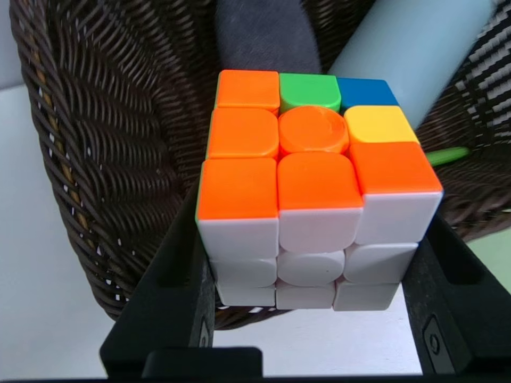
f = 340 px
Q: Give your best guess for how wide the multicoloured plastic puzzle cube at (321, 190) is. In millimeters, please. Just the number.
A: 55
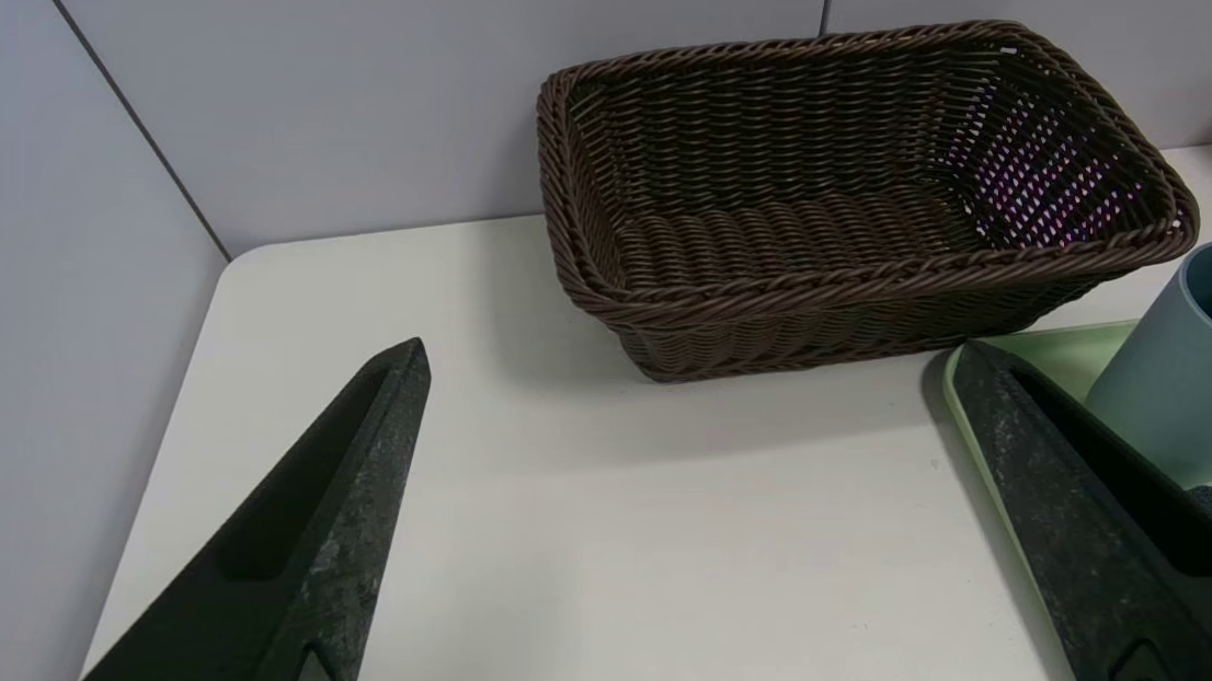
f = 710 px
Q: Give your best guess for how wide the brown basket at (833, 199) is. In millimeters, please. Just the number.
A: 189
